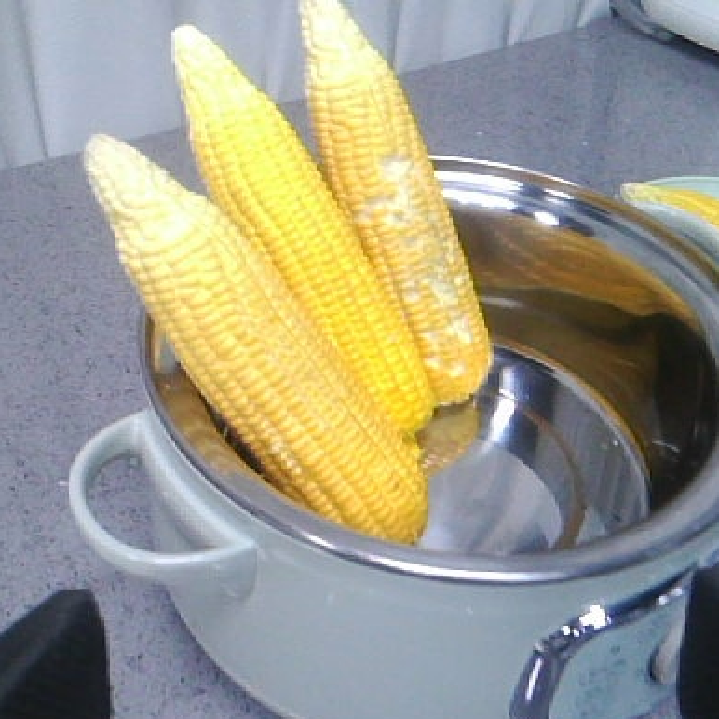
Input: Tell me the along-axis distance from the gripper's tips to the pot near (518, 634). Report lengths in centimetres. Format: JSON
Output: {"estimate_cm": 13.8}
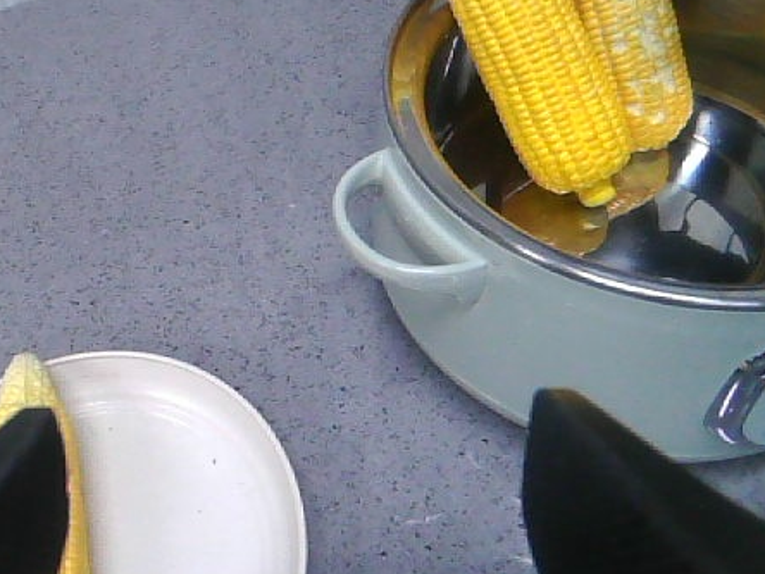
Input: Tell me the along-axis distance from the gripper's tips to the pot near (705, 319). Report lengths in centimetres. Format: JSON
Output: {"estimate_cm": 15.6}
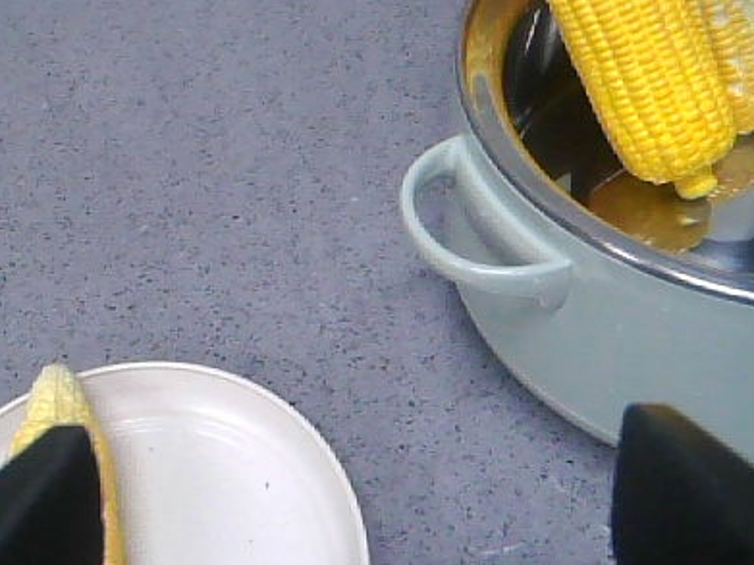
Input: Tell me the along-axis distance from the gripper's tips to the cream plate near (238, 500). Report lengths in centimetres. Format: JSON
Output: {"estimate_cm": 22.6}
